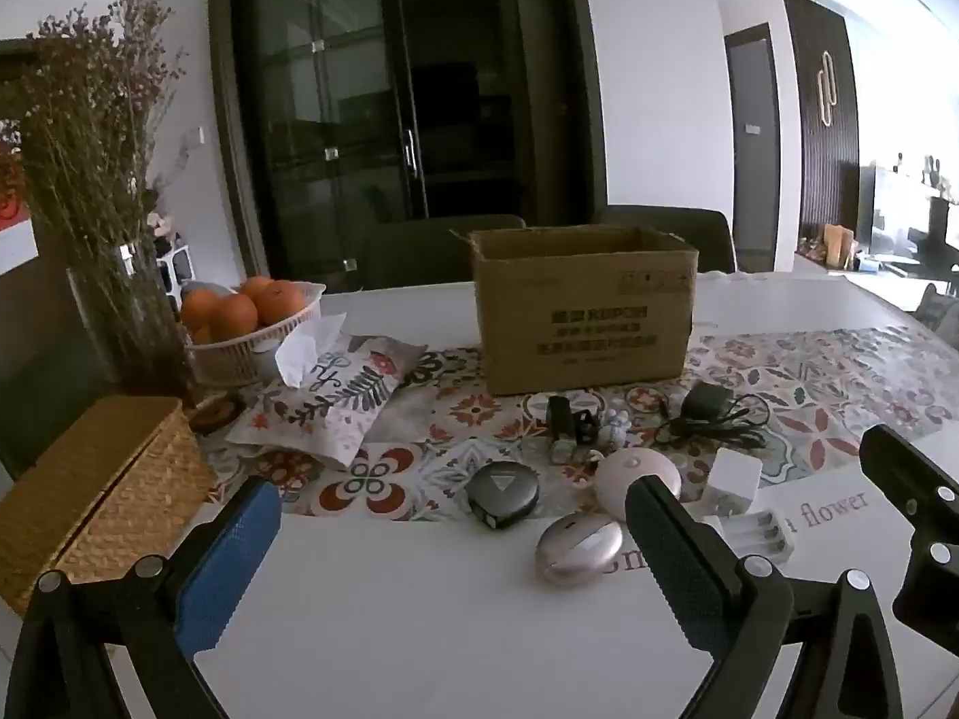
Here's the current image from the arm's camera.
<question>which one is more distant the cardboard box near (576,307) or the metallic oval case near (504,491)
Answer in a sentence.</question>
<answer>Of the cardboard box near (576,307) and the metallic oval case near (504,491), the one sitting further away is the cardboard box.</answer>
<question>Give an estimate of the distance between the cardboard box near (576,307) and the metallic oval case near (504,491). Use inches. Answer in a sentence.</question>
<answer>Between the cardboard box near (576,307) and the metallic oval case near (504,491), the distance is 7.5 inches.</answer>
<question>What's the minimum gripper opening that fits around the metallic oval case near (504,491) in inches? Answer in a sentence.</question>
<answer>The width across the metallic oval case near (504,491) works out to 2.2 inches.</answer>
